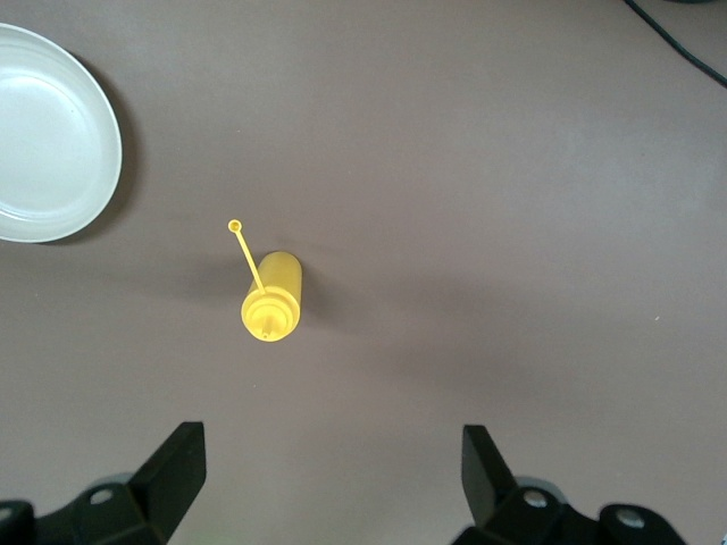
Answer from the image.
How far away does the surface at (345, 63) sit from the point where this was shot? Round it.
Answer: 45 cm
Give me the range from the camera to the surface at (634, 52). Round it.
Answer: 47 cm
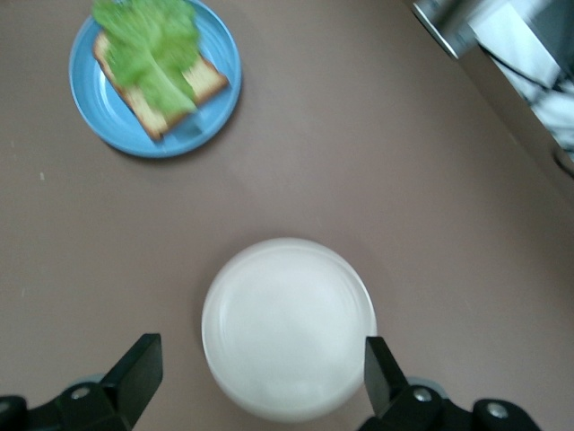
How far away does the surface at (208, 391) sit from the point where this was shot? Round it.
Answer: 41 cm
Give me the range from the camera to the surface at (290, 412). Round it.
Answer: 40 cm
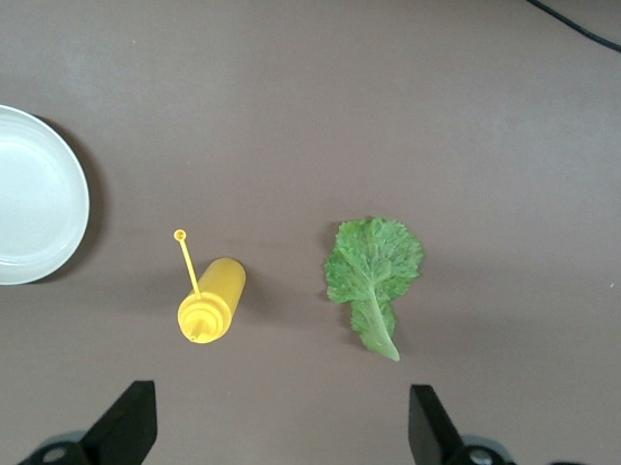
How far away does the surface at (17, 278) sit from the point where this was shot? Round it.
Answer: 50 cm
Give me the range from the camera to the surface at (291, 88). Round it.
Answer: 49 cm
